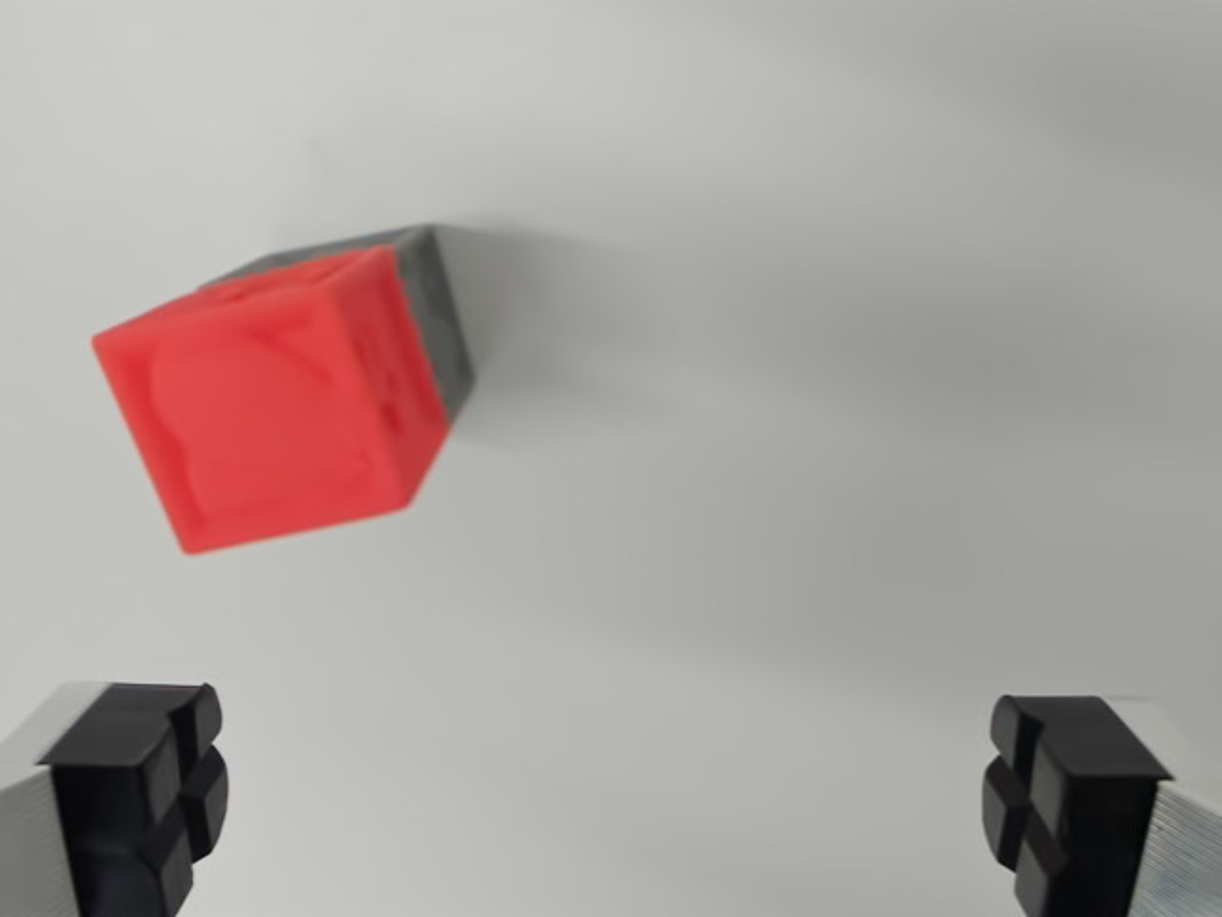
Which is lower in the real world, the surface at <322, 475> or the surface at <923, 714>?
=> The surface at <923, 714>.
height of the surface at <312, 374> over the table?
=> 10.6 centimetres.
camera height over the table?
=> 31.1 centimetres.
